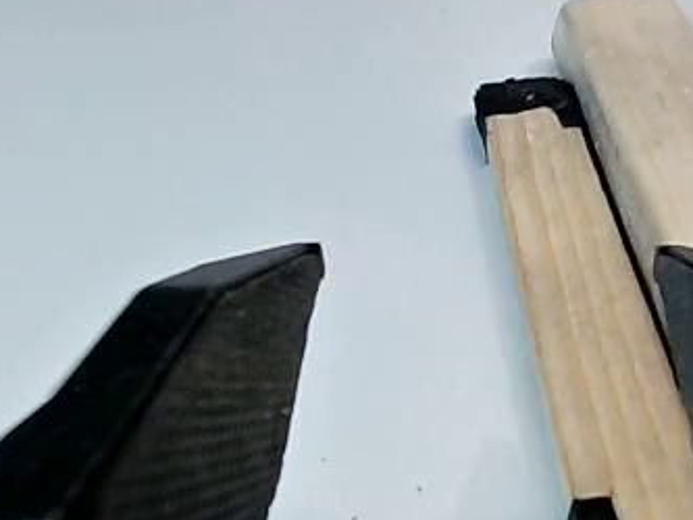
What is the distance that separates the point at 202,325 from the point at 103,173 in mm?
120

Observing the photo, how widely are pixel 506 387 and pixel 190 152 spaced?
10.6 cm

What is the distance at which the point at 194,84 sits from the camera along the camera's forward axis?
19.7 centimetres

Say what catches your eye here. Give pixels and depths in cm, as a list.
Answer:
- ribbed crossbar [594,385]: 11.1 cm

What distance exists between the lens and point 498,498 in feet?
0.365

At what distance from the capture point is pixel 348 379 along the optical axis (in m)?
0.131

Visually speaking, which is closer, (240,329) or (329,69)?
(240,329)

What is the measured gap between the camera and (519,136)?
0.153 metres

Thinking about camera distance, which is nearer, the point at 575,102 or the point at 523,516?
the point at 523,516

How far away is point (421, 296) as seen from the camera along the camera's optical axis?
14.0 cm

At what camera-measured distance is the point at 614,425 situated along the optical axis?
0.346 ft

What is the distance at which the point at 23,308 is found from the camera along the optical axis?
0.154 metres

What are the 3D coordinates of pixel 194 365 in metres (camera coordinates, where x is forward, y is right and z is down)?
(0.069, -0.015, 0.010)

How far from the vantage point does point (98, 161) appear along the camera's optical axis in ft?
0.594

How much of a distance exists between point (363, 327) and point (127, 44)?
0.435ft

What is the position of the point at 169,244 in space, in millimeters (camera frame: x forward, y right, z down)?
(160, -40, -4)

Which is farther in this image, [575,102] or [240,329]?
[575,102]

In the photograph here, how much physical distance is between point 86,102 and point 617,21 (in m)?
0.152
